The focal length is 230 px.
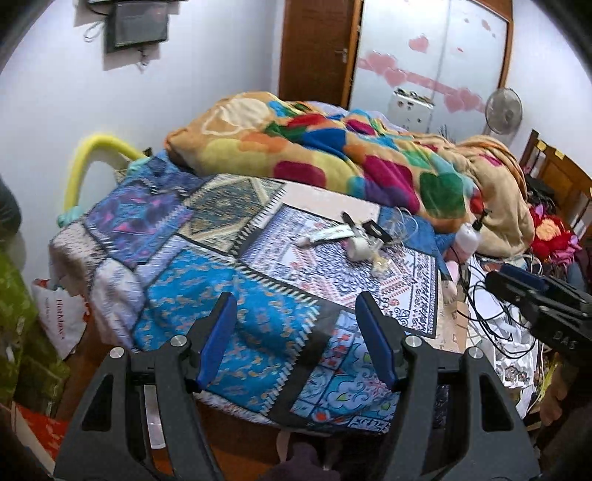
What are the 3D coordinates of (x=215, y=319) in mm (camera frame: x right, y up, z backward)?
(-36, -36, -91)

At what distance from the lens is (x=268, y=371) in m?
0.29

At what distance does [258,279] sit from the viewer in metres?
0.33

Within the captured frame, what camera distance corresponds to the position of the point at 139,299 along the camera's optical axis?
29.2 cm

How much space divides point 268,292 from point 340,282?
109mm

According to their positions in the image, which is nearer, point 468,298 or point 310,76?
point 468,298

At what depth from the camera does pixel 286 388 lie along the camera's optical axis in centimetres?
27.8

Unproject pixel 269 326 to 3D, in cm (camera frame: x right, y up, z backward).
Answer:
(-3.6, -11.7, -28.4)

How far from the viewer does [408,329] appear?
279 mm

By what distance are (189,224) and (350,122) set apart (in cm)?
83.3

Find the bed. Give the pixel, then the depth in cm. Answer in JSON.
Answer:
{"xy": [208, 281], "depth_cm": 31.7}

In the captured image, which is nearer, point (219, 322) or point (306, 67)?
point (219, 322)

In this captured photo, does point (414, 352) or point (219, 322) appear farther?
point (219, 322)

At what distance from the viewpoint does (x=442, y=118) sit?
1.63 m

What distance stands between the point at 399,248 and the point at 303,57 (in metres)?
2.79

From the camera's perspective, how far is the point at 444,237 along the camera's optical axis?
1.517 ft

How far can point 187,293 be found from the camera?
11.88 inches

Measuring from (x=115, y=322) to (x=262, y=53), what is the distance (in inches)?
109.64

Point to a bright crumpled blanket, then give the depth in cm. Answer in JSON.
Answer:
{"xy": [332, 155], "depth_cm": 57.9}
